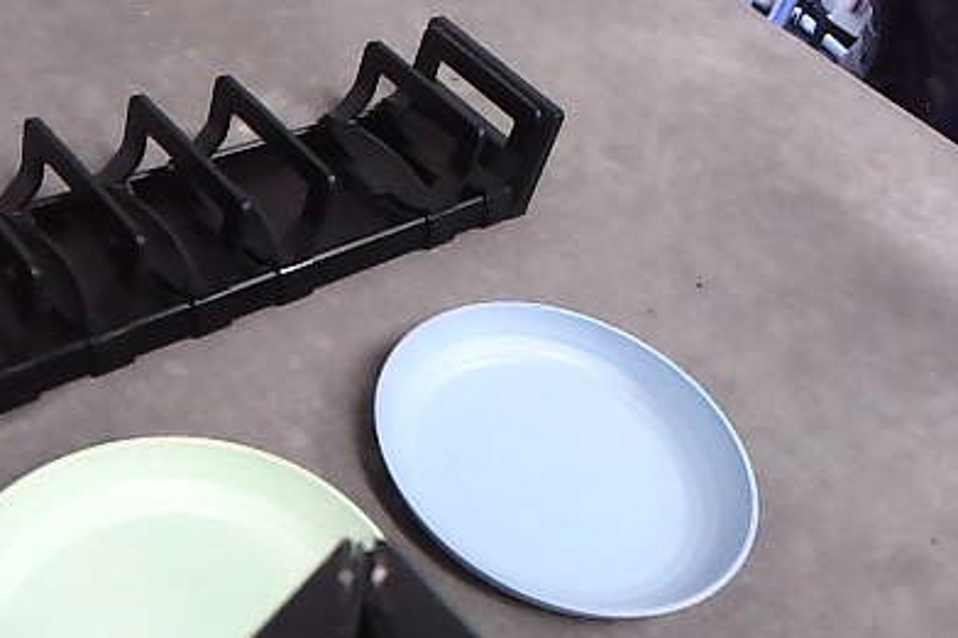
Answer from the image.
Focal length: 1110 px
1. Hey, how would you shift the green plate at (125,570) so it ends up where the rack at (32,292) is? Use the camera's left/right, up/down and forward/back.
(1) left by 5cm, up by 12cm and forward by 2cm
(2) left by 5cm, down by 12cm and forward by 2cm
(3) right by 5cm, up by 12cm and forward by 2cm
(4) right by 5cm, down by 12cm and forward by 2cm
1
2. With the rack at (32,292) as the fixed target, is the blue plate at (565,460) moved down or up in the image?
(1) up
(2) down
1
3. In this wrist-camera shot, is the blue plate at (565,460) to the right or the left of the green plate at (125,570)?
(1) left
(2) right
2
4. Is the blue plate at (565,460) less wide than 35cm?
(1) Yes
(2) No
1
